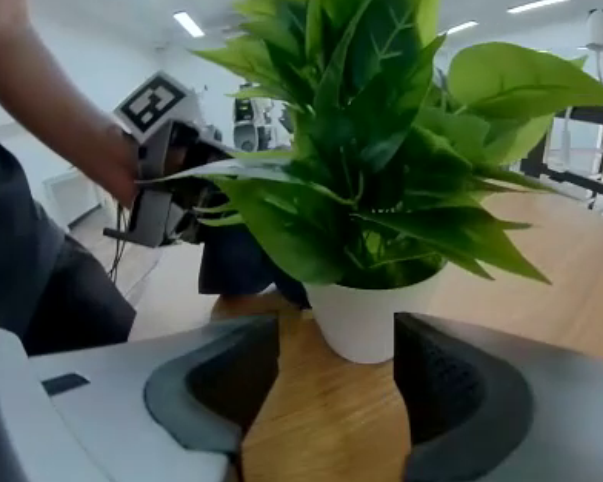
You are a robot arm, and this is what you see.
closer to camera (the spot at 543,145 vs the spot at 159,228): the spot at 159,228
depth at the spot at 128,176: 0.199 metres
the spot at 128,230 / the spot at 159,228 distance: 0.034 metres
